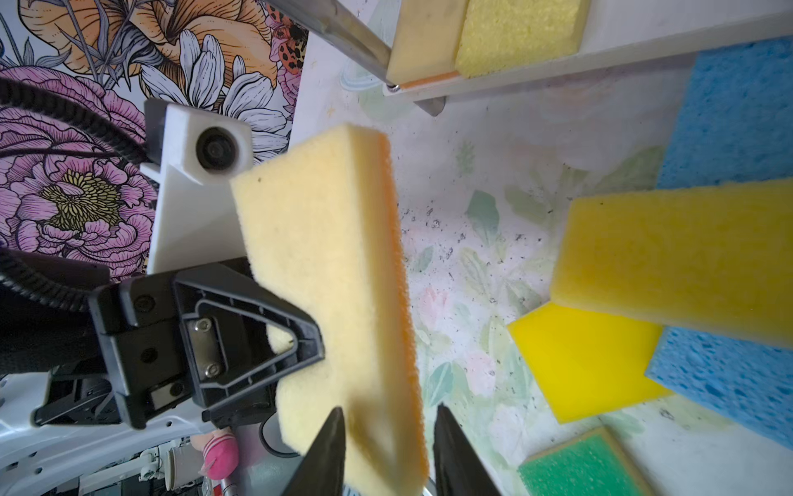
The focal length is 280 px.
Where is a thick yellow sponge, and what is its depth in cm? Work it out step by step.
Location: (673, 257)
Endpoints: (671, 190), (671, 325)
Apparent span = 325 - 190 = 135 px
Real span ≈ 6.8 cm
Depth = focal length · real span / apparent span = 280 · 6.8 / 135 = 14.1 cm
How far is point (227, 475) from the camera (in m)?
0.645
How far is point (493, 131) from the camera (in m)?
0.265
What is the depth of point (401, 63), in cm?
23.5
